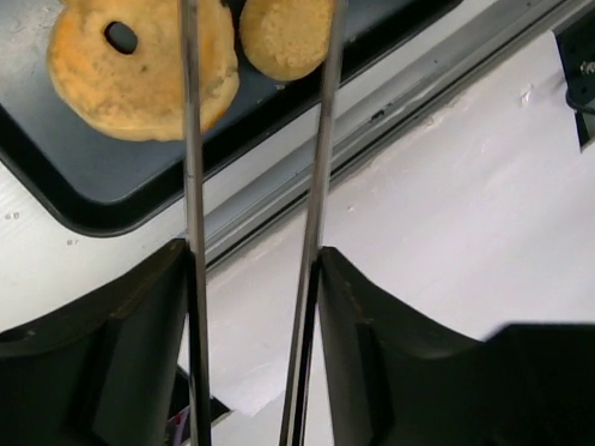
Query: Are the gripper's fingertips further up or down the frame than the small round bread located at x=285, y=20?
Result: down
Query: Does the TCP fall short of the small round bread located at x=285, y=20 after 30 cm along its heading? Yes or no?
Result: no
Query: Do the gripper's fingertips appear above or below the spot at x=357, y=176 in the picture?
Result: below
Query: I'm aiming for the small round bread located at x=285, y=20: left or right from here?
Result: right
